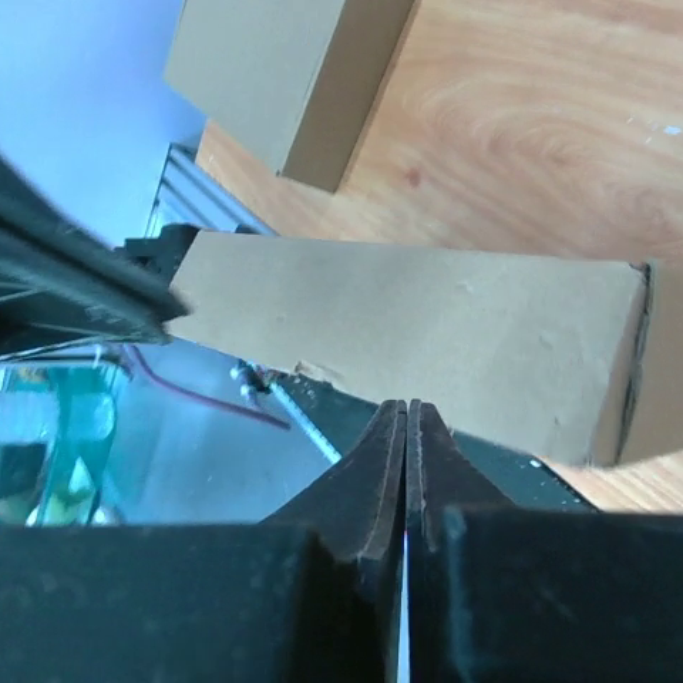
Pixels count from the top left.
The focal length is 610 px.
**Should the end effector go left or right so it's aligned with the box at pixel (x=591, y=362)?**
It's right for the box at pixel (x=591, y=362).

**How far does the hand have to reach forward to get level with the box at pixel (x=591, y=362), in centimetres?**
The box at pixel (x=591, y=362) is 2.4 cm ahead.

